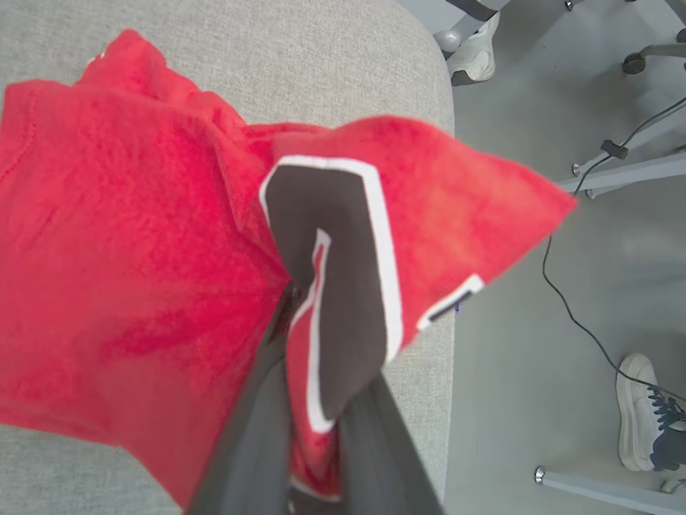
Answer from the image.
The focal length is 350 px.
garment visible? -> Yes
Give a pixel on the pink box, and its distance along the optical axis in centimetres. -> Pink box not visible
